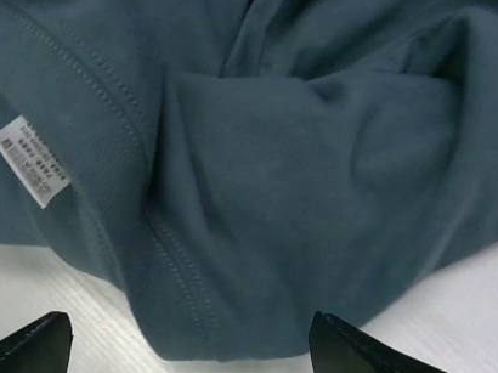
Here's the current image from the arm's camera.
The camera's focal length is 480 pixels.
the fabric near (284,142) forward offset from fingertips along the approach axis (inches) = 2.2
lateral correction for the fabric near (284,142) = right
